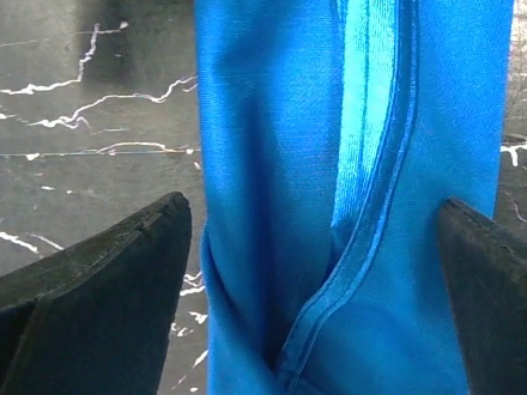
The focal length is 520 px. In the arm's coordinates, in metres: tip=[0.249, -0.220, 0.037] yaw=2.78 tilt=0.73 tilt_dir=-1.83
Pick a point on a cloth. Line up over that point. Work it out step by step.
Cloth: pixel (356, 1)
Going straight down, the gripper lands at: (315, 196)
Gap right in the picture ≈ 0.013 m
Gap up in the picture ≈ 0.057 m
Picture right, in the arm's axes = (cos(yaw), sin(yaw)) = (cos(2.78), sin(2.78)) = (-0.935, 0.354)
Picture up, in the arm's axes = (-sin(yaw), cos(yaw)) = (-0.354, -0.935)
Move = gap right × picture right + gap up × picture up = 0.013 × (-0.935, 0.354) + 0.057 × (-0.354, -0.935) = (-0.032, -0.049) m
Target = tip + move = (0.249, -0.220) + (-0.032, -0.049) = (0.217, -0.269) m
Length of the move = √((-0.032)² + (-0.049)²) = 0.059 m
Lined up before the move (within 0.02 m)? 0.059 ≥ 0.02, so no
